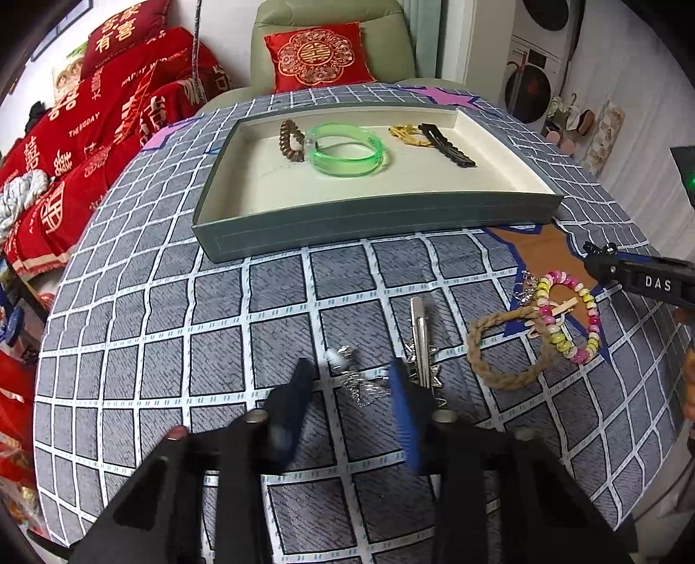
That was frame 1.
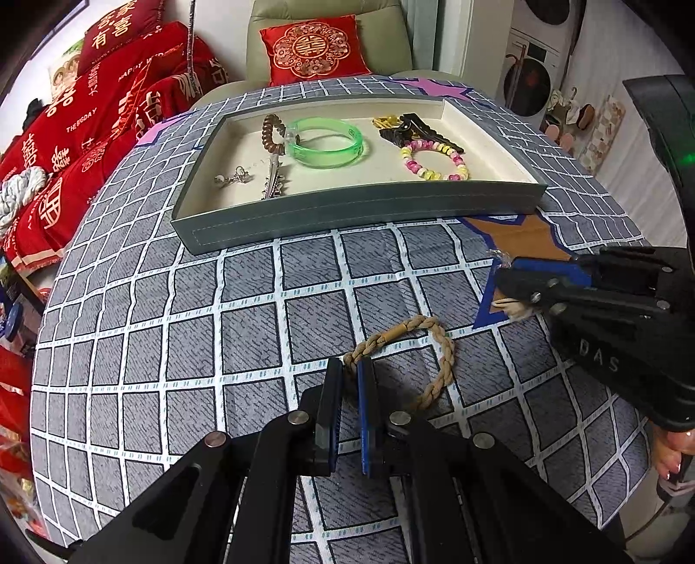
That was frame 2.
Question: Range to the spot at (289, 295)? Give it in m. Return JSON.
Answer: {"value_m": 0.149}

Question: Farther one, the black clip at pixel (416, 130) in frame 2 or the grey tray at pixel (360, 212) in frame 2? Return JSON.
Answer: {"value": "black clip"}

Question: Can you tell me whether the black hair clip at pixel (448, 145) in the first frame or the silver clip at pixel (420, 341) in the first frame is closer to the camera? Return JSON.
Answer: {"value": "silver clip"}

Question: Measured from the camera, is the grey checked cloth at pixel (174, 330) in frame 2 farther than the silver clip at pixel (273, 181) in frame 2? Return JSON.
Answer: {"value": false}

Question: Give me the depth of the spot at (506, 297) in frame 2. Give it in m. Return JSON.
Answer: {"value_m": 0.147}

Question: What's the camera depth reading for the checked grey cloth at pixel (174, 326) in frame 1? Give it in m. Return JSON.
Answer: {"value_m": 0.139}

